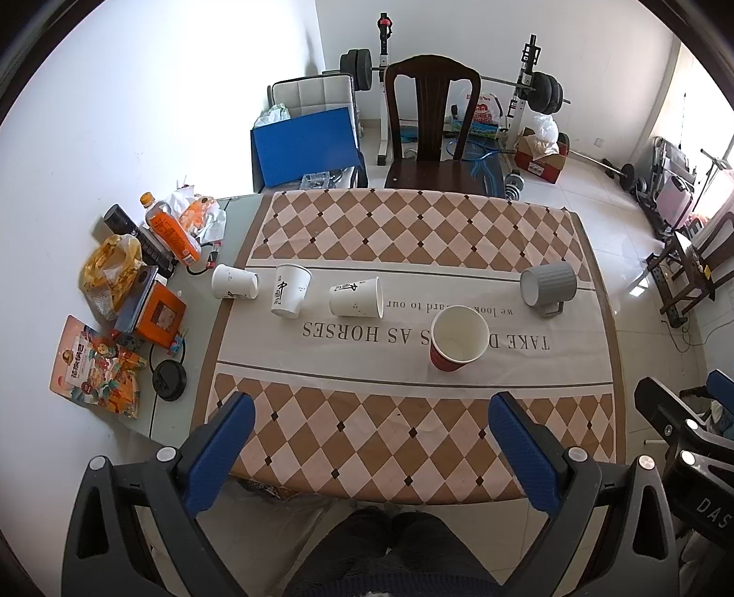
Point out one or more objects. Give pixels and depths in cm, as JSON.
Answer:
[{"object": "checked tablecloth", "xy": [391, 237], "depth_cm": 63.0}]

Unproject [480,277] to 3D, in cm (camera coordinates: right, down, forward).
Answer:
(23.7, -4.6, 56.6)

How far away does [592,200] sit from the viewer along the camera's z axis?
169.5 cm

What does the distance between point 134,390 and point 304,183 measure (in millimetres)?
1002

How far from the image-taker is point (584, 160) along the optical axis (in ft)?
6.429

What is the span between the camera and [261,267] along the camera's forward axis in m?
0.619

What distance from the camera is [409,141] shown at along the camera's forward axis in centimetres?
205.1

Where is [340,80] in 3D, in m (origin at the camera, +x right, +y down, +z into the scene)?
(-0.125, -1.005, 1.030)

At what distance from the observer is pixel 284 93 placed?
42.94 inches

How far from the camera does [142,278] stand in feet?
1.568

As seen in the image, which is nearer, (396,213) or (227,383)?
(227,383)

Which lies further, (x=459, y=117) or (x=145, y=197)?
(x=459, y=117)

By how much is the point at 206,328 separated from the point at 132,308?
0.586 ft

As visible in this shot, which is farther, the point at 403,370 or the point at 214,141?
the point at 214,141

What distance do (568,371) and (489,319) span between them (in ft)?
0.663

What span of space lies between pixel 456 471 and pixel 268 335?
0.427 metres

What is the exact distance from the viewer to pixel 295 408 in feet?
1.529

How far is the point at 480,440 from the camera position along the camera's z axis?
41.4 centimetres
